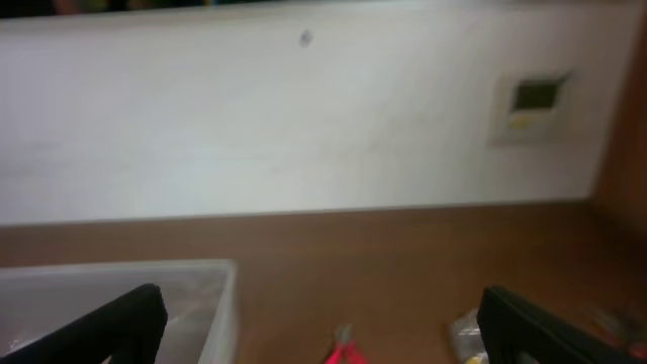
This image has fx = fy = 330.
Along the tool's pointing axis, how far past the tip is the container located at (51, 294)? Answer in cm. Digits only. 22.3
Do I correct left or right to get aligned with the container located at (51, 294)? left
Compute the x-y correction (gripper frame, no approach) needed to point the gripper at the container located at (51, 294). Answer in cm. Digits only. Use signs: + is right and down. [-32.5, 21.5]
